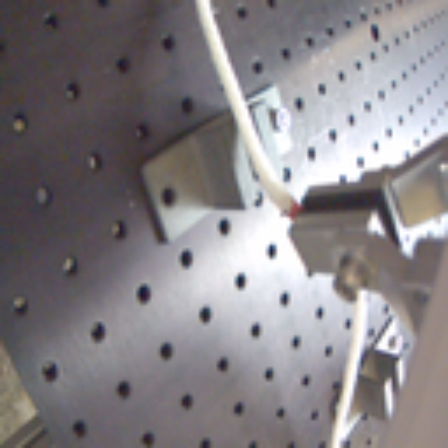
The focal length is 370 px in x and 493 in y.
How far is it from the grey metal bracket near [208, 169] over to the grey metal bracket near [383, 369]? around 19.7 cm
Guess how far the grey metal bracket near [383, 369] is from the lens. around 27.1 cm
